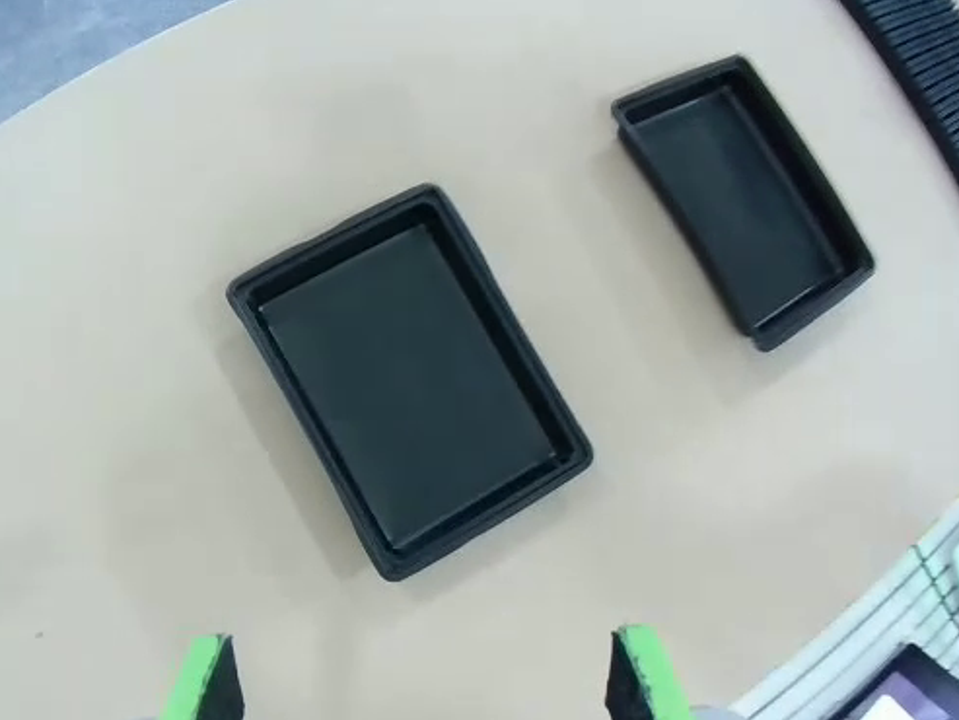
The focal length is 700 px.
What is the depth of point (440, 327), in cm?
41.6
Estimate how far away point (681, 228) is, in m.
0.430
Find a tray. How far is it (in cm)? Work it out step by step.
Pixel: (438, 425)
Endpoints: (330, 231), (492, 524)
Size in the image = sqrt((492 - 330)**2 + (524 - 231)**2) = 335 px
Actual size ~ 18.8 cm
Depth = focal length * actual size / size in the image = 700 * 18.8 / 335 = 39.3 cm
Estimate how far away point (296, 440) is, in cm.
40.4
